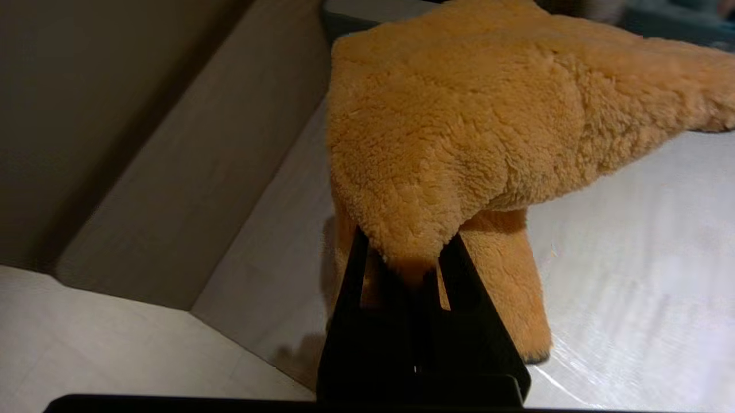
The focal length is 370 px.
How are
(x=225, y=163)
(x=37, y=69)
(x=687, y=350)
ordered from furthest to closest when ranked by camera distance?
(x=225, y=163), (x=687, y=350), (x=37, y=69)

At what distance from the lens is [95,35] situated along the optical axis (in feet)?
0.79

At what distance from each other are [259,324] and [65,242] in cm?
17.3

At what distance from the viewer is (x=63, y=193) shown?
0.26m

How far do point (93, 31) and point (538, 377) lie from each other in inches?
16.12

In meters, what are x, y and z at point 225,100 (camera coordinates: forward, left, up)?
(0.343, 0.132, 0.102)

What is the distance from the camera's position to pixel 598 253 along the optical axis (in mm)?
331

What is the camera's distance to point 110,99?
0.864 feet

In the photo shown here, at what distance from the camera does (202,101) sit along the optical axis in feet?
1.05

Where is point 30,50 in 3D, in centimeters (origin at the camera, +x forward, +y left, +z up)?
(21.4, 19.5, 9.2)

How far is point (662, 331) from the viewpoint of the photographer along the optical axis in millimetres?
301

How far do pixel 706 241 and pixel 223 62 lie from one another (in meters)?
0.45

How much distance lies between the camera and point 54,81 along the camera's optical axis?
0.23m

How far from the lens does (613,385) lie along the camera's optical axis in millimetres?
293

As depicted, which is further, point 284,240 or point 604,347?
point 284,240

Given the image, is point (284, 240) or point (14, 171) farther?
point (284, 240)

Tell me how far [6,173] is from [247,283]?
8.12 inches
